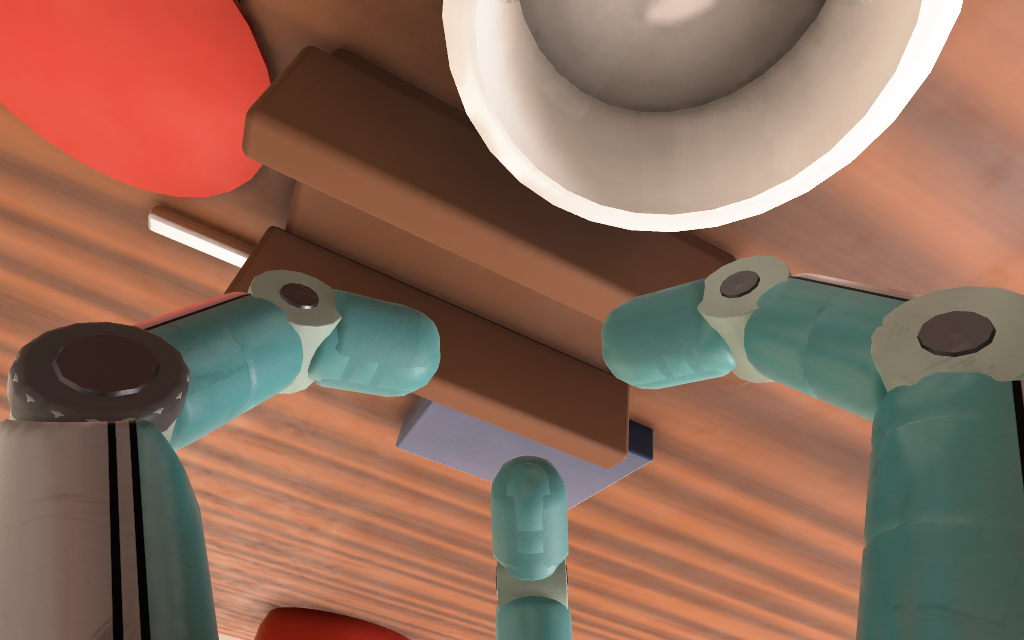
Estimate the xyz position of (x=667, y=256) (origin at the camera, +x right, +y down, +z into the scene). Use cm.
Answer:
(5.1, -2.1, 18.8)

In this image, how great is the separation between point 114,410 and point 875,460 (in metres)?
0.087

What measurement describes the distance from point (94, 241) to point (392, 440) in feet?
0.645

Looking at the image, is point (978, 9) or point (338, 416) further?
point (338, 416)

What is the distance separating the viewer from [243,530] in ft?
1.871

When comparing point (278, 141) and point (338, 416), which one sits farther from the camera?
point (338, 416)

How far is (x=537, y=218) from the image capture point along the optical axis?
0.168 metres

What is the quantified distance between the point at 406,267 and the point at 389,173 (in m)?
0.084

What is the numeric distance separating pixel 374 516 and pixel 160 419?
44.9cm

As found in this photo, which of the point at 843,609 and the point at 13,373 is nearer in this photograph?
the point at 13,373

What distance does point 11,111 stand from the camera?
0.703ft

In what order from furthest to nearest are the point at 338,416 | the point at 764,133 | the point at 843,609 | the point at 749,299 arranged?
the point at 843,609 → the point at 338,416 → the point at 764,133 → the point at 749,299

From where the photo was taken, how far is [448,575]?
1.895 feet

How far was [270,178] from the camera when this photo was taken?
223 millimetres

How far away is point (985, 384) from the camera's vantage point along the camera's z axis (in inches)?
2.38

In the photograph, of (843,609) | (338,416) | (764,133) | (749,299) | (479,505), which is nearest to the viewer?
(749,299)

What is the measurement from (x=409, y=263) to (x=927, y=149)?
7.08 inches

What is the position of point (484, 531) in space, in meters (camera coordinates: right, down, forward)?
(-0.023, 0.175, 0.471)

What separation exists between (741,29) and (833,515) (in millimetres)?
322

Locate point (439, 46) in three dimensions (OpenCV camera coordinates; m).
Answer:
(-0.022, -0.083, 0.174)

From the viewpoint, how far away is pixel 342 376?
10.3cm

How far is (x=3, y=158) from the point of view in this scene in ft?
0.779

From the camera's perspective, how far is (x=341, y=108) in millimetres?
156
